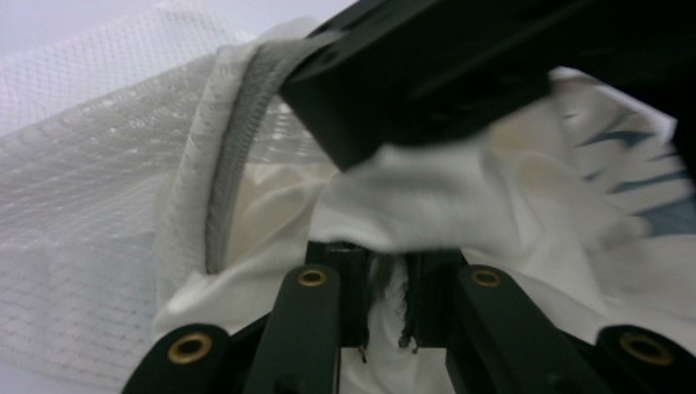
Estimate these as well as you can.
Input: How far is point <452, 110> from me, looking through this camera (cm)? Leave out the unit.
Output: 7.9
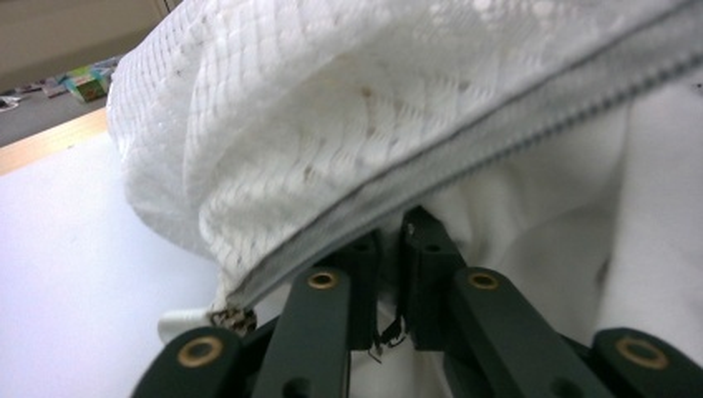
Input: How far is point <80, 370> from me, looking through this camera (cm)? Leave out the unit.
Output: 17.0
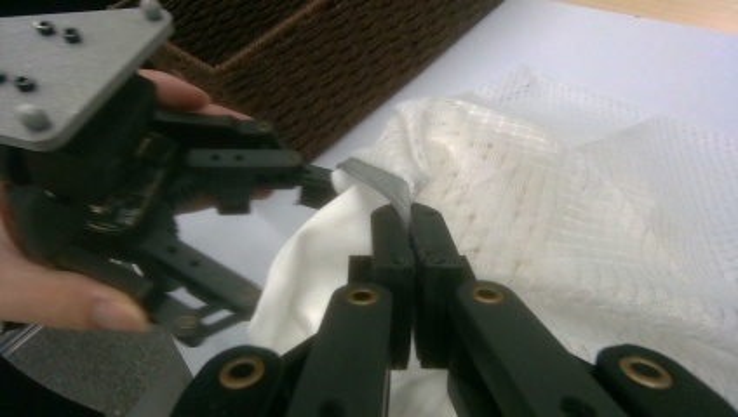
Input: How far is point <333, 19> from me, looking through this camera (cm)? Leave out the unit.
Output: 28.7
